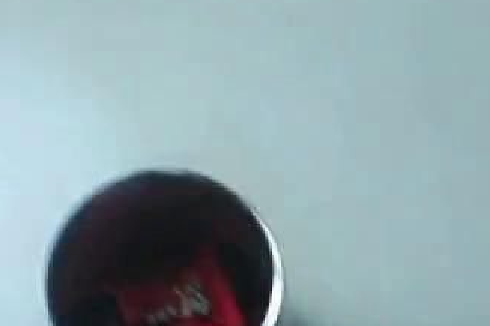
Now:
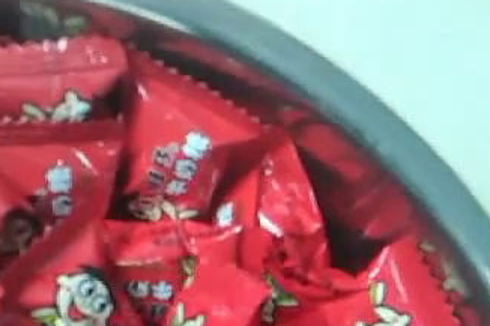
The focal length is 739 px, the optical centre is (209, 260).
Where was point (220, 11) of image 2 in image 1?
out of view
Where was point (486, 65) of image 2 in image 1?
out of view
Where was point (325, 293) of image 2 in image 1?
out of view
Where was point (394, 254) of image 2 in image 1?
out of view
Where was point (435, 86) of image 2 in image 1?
out of view
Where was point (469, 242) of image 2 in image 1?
out of view
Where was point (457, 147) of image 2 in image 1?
out of view
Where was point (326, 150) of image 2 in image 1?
out of view
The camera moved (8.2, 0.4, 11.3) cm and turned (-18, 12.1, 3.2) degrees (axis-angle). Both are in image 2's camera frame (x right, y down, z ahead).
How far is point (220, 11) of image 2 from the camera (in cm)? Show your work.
Match in image 1: out of view, so can't triangulate
Estimated depth: about 13.2 cm
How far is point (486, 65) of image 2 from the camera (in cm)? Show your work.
Match in image 1: out of view, so can't triangulate
Estimated depth: about 17.8 cm
